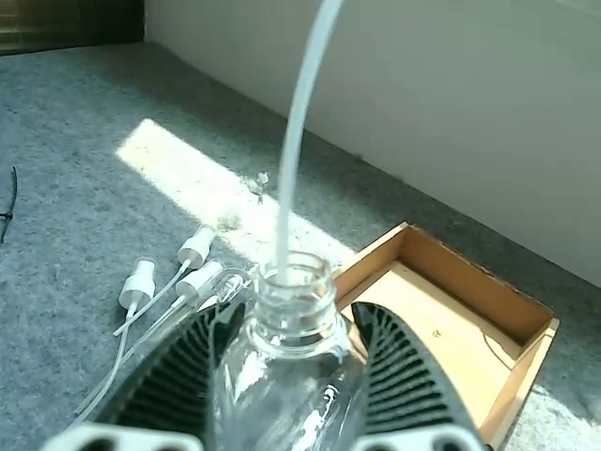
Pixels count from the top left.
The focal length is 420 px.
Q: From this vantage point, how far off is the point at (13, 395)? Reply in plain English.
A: The distance between the lens and the point at (13, 395) is 25.5 cm.
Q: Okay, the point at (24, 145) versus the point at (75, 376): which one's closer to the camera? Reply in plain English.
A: Of the point at (24, 145) and the point at (75, 376), the one in front from the camera's view is the point at (75, 376).
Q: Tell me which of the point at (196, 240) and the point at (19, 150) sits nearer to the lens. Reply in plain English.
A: Out of the point at (196, 240) and the point at (19, 150), closest to the camera is the point at (196, 240).
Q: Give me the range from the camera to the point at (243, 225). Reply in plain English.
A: In this image, the depth of the point at (243, 225) is roughly 42.1 cm.
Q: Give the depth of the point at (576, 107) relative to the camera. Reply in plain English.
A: The z-distance from the camera to the point at (576, 107) is 41.3 cm.
